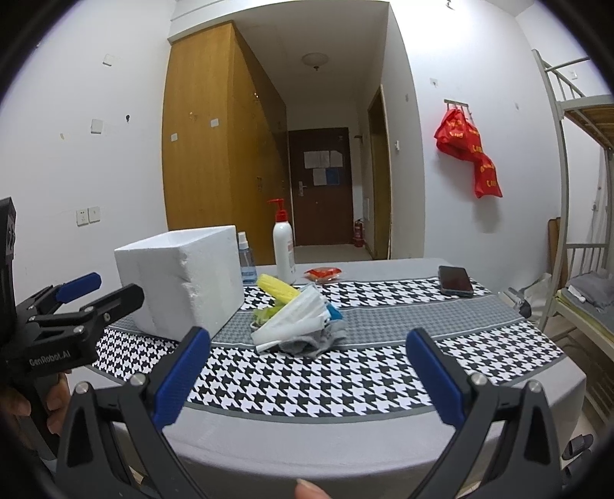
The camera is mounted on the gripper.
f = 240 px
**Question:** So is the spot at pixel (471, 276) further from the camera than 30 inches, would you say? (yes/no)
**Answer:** yes

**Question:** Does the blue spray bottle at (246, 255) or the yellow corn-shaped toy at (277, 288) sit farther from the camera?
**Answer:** the blue spray bottle

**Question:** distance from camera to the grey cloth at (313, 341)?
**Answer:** 29.7 centimeters

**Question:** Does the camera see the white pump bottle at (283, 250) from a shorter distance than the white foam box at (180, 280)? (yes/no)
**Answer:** no

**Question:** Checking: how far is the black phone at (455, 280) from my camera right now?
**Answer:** 46.1 centimeters

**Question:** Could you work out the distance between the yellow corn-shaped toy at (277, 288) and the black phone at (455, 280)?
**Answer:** 39.7 centimeters

